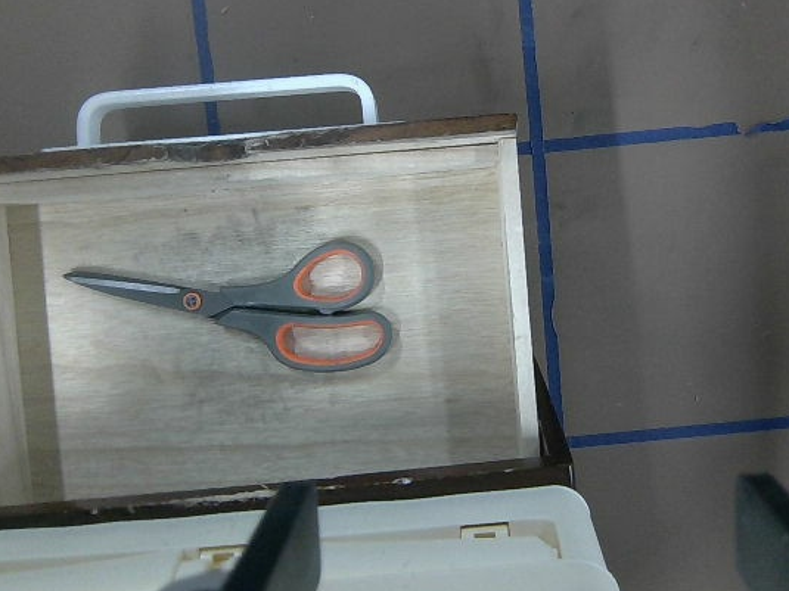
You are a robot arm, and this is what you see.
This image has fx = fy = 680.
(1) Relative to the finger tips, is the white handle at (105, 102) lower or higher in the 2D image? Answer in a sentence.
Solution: The white handle at (105, 102) is higher in the 2D image.
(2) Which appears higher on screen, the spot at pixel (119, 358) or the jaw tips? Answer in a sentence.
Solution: In the image, the spot at pixel (119, 358) appears higher than the jaw tips.
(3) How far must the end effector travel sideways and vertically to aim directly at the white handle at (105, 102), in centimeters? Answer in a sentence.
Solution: Shift 22.1 cm left and 11.6 cm up.
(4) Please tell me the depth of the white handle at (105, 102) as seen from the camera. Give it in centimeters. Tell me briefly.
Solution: 38.8 cm.
